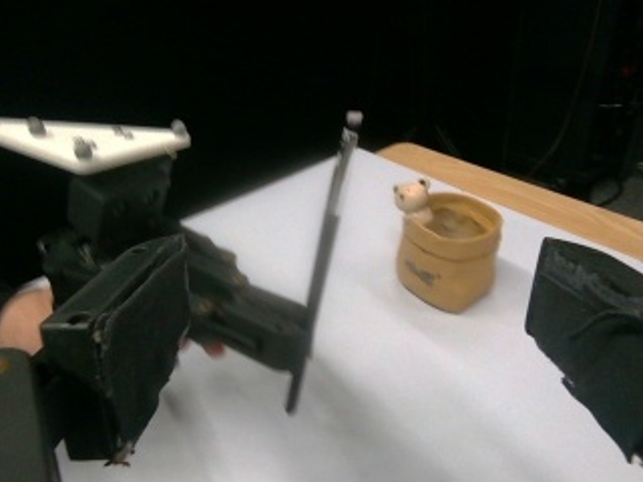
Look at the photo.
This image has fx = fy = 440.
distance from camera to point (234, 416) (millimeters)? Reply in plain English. From the viewpoint of this photo, point (234, 416) is 313 millimeters away.
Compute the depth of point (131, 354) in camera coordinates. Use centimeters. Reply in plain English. The depth of point (131, 354) is 7.1 centimeters.
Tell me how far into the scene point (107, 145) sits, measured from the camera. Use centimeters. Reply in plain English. The range from the camera to point (107, 145) is 18.8 centimeters.
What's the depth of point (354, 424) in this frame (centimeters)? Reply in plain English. Relative to the camera, point (354, 424) sits at a depth of 29.7 centimeters.
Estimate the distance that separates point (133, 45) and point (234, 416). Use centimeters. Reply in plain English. Taking depth into account, point (133, 45) and point (234, 416) are 93.0 centimeters apart.
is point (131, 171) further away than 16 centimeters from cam yes
